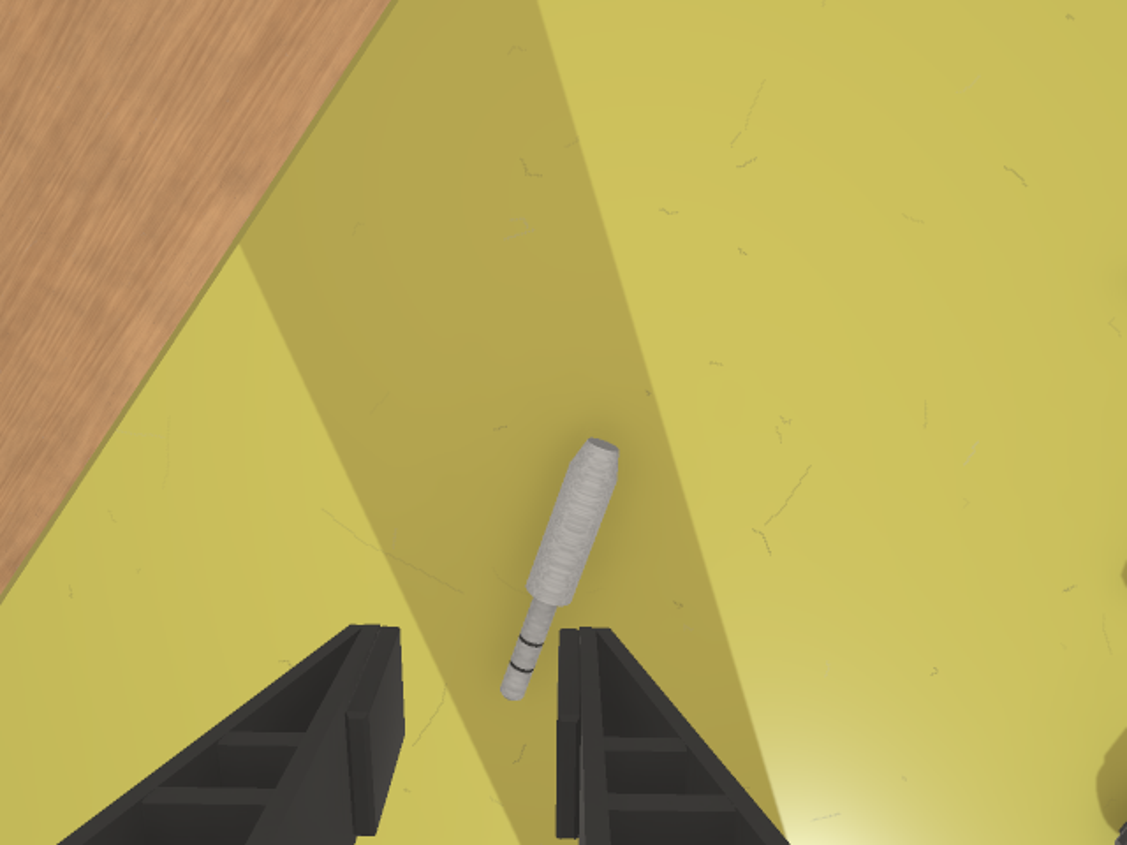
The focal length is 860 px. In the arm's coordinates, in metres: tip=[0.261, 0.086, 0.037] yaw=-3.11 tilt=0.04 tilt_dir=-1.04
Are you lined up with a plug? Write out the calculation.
Plug: at (562, 553)
Going straight down, the gripper lands at: (533, 440)
Gap right in the image ~ 0.007 m
Gap up in the image ~ -0.024 m
Image right, in the arm's axes = (cos(yaw), sin(yaw)) = (cos(-3.11), sin(-3.11)) = (-1.000, -0.032)
Image up, in the arm's axes = (-sin(yaw), cos(yaw)) = (0.032, -1.000)
Move = gap right * image right + gap up * image up = 0.007 * (-1.000, -0.032) + (-0.024) * (0.032, -1.000) = (-0.008, 0.024) m
Goal = tip + move = (0.261, 0.086) + (-0.008, 0.024) = (0.253, 0.110) m
Length of the move = sqrt((-0.008)**2 + 0.024**2) = 0.025 m
Lined up (within 0.02 m)? 0.025 >= 0.02, so no
